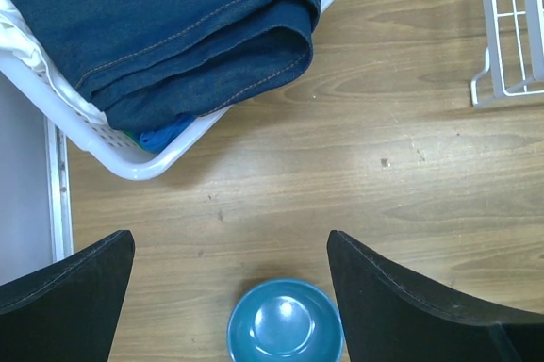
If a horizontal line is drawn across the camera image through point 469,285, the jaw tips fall above it.
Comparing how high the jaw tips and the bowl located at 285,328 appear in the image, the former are higher.
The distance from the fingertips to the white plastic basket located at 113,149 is 215 mm.
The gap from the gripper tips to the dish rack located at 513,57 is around 440 mm.
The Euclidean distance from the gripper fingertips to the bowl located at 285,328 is 289 mm.
